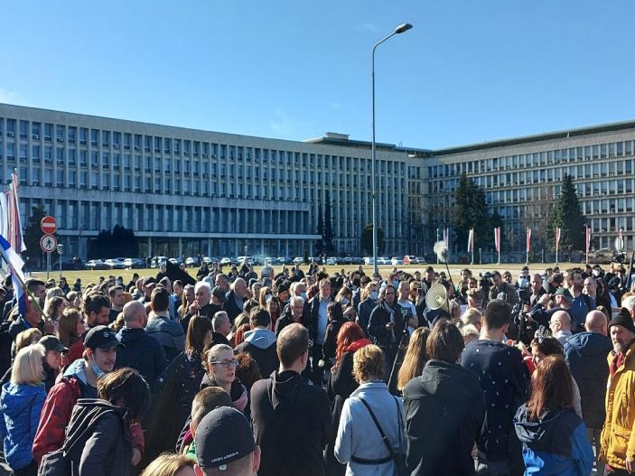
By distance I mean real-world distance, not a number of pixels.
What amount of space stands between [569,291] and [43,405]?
32.5 feet

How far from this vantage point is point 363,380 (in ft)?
14.5

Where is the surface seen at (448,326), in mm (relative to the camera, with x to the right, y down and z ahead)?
(915, 619, 4552)

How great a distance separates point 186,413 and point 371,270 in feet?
133

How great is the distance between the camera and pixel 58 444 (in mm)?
4152

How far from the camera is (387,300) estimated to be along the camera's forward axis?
10.7 meters

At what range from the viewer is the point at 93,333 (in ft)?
15.4

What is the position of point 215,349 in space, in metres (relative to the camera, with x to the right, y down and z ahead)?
(-0.74, 0.80, 4.69)

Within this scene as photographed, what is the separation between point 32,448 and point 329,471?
8.10 ft

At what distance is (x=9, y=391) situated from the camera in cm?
502

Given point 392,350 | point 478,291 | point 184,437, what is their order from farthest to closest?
point 392,350, point 478,291, point 184,437

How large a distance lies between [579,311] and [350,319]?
3.86 metres

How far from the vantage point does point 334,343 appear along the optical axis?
9.22 m

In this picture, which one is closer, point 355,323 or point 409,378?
point 409,378

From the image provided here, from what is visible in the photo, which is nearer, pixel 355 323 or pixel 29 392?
pixel 29 392

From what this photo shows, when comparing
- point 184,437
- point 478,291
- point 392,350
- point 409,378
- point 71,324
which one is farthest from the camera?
point 392,350

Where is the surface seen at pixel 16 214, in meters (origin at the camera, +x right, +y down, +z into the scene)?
(-7.18, -0.56, 15.53)

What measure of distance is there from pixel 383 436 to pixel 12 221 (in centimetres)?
1359

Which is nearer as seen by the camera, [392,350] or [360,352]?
[360,352]

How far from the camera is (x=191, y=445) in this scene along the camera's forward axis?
3.52 metres

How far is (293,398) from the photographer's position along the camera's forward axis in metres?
4.16

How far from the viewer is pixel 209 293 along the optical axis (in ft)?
30.9

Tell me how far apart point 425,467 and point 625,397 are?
179 cm
